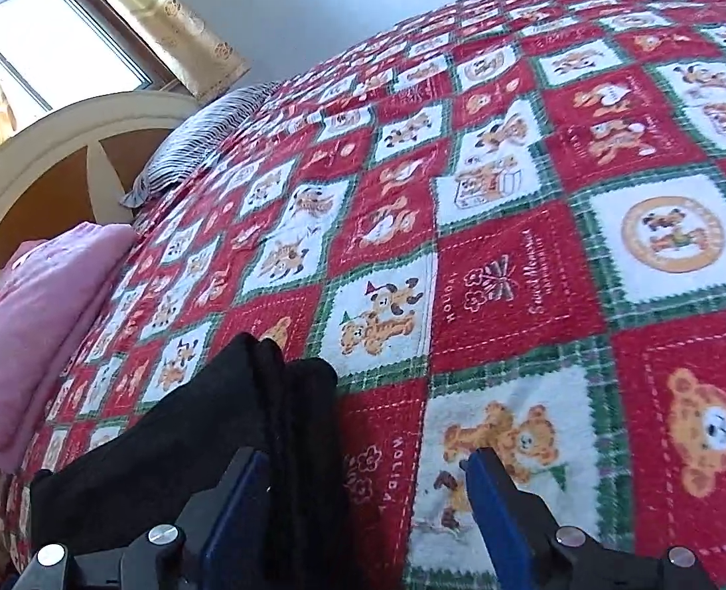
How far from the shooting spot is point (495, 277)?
0.19m

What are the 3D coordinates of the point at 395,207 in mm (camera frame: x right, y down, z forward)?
(24, -64, 292)

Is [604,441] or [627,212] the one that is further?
[627,212]

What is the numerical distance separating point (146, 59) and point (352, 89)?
1.47m

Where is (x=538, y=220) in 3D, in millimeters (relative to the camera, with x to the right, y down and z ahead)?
(91, -41, 198)

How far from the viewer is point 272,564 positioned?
0.12m

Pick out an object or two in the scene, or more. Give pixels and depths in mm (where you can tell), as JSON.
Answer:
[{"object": "curtained window", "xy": [28, 22]}, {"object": "pants", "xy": [227, 421], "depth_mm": 163}]

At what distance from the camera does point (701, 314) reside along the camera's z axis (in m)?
0.11

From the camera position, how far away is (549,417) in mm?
129

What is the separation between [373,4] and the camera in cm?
170.3

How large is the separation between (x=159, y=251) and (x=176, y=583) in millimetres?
647

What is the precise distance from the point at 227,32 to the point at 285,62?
40.0 cm

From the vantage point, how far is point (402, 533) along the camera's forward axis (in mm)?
130

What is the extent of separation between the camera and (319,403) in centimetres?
17.3

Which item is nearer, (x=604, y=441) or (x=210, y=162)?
(x=604, y=441)

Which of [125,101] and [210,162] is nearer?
[210,162]

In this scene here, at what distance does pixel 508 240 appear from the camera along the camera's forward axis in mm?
202

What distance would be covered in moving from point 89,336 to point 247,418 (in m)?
0.62
